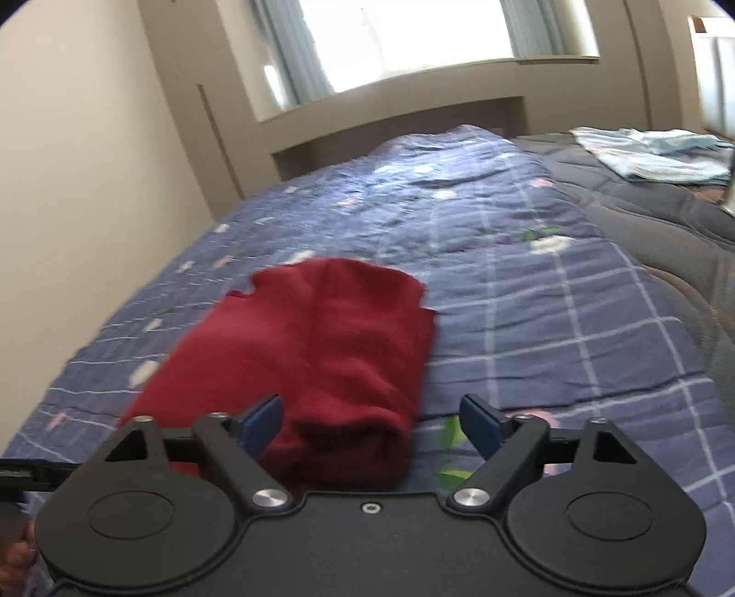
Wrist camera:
depth reading for point (398, 134) - 1.697 m
point (435, 82) camera distance - 1.379 m
depth reading for point (304, 144) - 1.978 m
point (304, 144)–point (469, 215) distance - 1.890 m
viewer distance to point (317, 399) - 0.193 m
estimated depth of point (156, 301) - 0.599 m
point (534, 267) depth from viewpoint - 0.306 m
